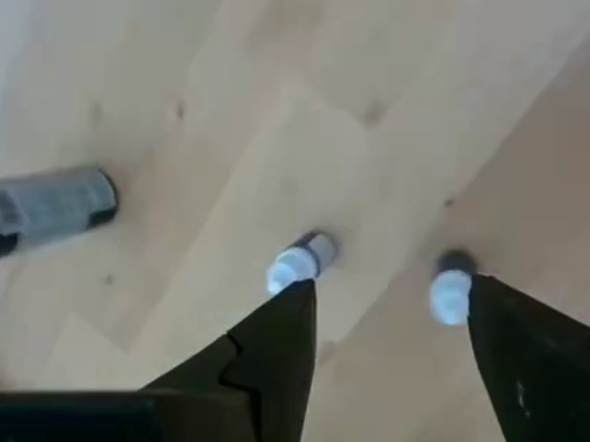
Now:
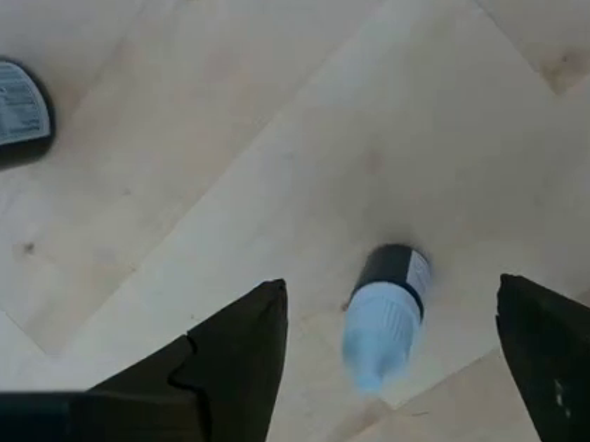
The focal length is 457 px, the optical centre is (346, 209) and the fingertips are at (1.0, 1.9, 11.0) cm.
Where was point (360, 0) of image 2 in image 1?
[263, 103]
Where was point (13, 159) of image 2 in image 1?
[97, 220]
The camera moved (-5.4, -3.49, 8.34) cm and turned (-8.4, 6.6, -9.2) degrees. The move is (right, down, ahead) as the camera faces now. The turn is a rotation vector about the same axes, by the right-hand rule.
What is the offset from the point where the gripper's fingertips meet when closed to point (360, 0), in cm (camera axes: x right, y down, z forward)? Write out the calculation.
Same point in image 1: (263, 103)
Lens distortion: small
With the camera's turn undone = (263, 103) rotated by (8.4, -6.6, 9.2) degrees = (227, 8)
Shift in x = 227 - 360 = -133 px
Pixels from centre = 227 - 346 = -119 px
Depth = (focal length × move right - pixels from centre × move ahead) / shift = (457 × (-5.4) - (-119) × 8.34) / (-133) = (-2467.8 - (-992.46)) / (-133) = -1475.34 / (-133) = 11.1 cm
Right of the camera = (x - centre x) × depth / focal length = (360 - 346) × 11.1 / 457 = 0.3 cm
Down from the camera = (y - centre y) × depth / focal length = (0 - 209) × 11.1 / 457 = -5.1 cm
Offset = (right, down, depth) - fingertips = (0.3, -5.1, 11.1) - (1.0, 1.9, 11.0) = (-0.7, -7.0, 0.1) cm
If I closed now, would that point be between the fingertips? no
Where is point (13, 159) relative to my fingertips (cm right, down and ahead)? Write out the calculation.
Same point in image 1: (97, 220)
Lens distortion: small
With the camera's turn undone = (97, 220) rotated by (8.4, -6.6, 9.2) degrees = (27, 103)
Shift in y = 103 - 159 = -56 px
Pixels from centre = 103 - 209 = -106 px
Depth = (focal length × move down - pixels from centre × move ahead) / shift = (457 × (-3.49) - (-106) × 8.34) / (-56) = (-1594.93 - (-884.04)) / (-56) = -710.89 / (-56) = 12.7 cm
Right of the camera = (x - centre x) × depth / focal length = (13 - 346) × 12.7 / 457 = -9.3 cm
Down from the camera = (y - centre y) × depth / focal length = (159 - 209) × 12.7 / 457 = -1.4 cm
Offset = (right, down, depth) - fingertips = (-9.3, -1.4, 12.7) - (1.0, 1.9, 11.0) = (-10.3, -3.3, 1.7) cm
If I closed now, would that point be between the fingertips? no
